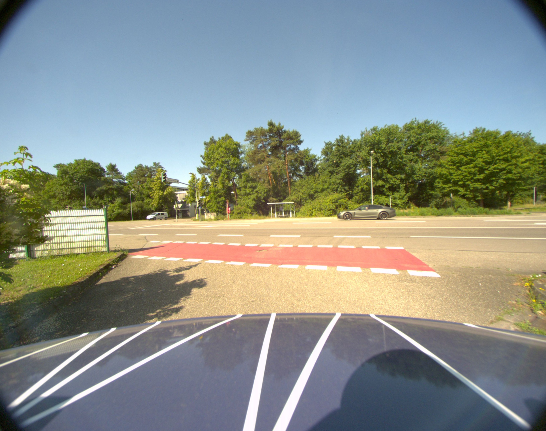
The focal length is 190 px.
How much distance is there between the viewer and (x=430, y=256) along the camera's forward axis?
5531 mm

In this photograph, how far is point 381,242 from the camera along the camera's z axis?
295 inches

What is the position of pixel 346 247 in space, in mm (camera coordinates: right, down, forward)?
(2628, 1080, 6939)

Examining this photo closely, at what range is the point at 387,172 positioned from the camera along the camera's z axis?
30953 millimetres

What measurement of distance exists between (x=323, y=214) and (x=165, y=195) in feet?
134

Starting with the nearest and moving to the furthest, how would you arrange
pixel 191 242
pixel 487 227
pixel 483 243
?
pixel 483 243 < pixel 191 242 < pixel 487 227

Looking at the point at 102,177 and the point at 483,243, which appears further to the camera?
the point at 102,177

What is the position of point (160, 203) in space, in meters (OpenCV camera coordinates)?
(-29.81, -3.68, 50.48)

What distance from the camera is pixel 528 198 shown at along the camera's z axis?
135 ft

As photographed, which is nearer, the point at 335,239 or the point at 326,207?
the point at 335,239

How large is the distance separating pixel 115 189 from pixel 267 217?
5548 centimetres

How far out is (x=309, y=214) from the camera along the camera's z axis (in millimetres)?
28637

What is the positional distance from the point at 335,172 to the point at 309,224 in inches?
958

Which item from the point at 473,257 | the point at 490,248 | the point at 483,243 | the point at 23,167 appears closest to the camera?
the point at 23,167

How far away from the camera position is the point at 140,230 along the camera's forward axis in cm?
1613

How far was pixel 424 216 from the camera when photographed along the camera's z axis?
1975cm

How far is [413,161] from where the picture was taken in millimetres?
32779

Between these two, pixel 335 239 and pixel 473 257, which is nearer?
pixel 473 257

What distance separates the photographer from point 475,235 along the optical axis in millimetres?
7869

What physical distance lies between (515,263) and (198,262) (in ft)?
27.0

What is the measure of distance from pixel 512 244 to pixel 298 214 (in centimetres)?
2337

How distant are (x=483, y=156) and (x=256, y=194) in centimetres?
2784

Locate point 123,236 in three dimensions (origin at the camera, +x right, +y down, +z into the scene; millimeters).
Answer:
(-9941, 1224, 12623)
